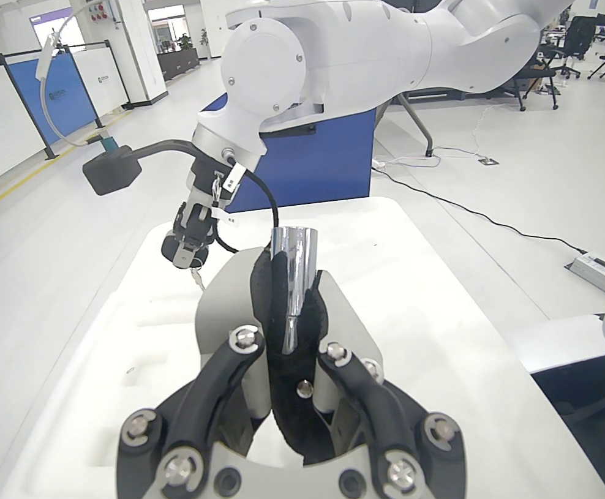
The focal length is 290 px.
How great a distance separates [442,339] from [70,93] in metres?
5.396

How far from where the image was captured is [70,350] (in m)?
1.150

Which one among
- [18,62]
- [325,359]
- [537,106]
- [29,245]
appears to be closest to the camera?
[325,359]

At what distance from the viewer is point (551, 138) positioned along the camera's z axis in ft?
9.099

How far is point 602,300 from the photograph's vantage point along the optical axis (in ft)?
3.946

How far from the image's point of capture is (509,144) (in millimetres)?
2687

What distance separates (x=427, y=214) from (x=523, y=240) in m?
0.525

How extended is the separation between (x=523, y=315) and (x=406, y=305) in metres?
1.064

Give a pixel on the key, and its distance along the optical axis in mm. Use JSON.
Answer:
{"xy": [196, 275], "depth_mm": 405}

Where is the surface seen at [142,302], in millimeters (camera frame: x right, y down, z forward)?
(-255, 83, 448)

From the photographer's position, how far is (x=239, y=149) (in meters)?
0.306

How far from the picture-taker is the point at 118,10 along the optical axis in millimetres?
4449

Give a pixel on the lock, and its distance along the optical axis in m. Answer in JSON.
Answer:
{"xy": [294, 282], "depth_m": 0.121}

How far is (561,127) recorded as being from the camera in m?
3.017

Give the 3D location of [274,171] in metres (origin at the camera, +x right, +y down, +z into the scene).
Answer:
(-0.071, -0.195, 0.749)

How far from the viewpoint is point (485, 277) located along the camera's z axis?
137.2 cm

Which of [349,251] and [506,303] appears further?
[506,303]

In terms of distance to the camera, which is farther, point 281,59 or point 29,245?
point 29,245

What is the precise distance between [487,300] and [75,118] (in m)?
5.259
